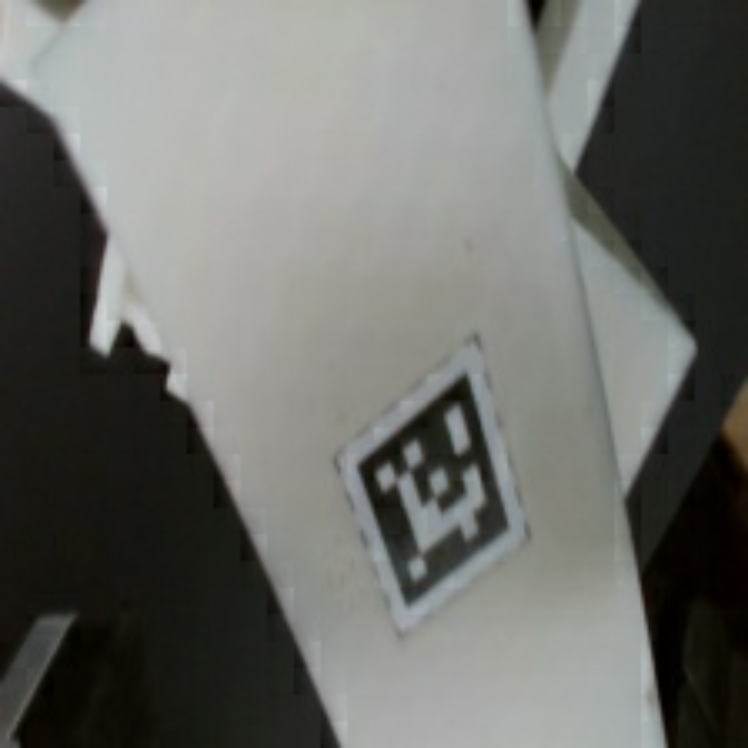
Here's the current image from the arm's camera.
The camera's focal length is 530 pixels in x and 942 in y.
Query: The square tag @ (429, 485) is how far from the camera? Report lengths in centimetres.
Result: 8.5 cm
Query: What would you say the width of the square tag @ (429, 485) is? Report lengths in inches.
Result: 1.0 in
